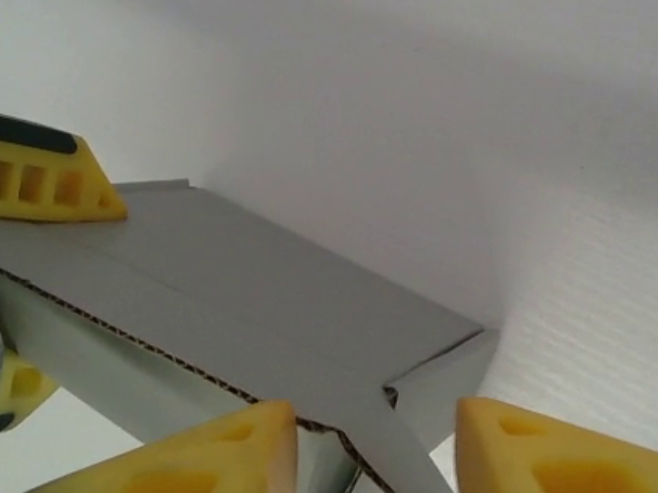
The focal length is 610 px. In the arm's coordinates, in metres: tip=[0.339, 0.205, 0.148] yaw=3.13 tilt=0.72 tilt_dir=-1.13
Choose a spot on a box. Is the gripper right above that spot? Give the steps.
Box: at (179, 314)
Where the gripper would land: (504, 360)
Gap right in the image ~ -0.052 m
Gap up in the image ~ 0.017 m
Image right, in the arm's axes = (cos(yaw), sin(yaw)) = (cos(3.13), sin(3.13)) = (-1.000, 0.012)
Image up, in the arm's axes = (-sin(yaw), cos(yaw)) = (-0.012, -1.000)
Move = gap right * image right + gap up * image up = -0.052 * (-1.000, 0.012) + 0.017 * (-0.012, -1.000) = (0.052, -0.018) m
New position = tip + move = (0.339, 0.205) + (0.052, -0.018) = (0.391, 0.187) m
Distance to move = sqrt(0.052**2 + (-0.018)**2) = 0.055 m
Lined up (within 0.02 m)? 0.055 >= 0.02, so no
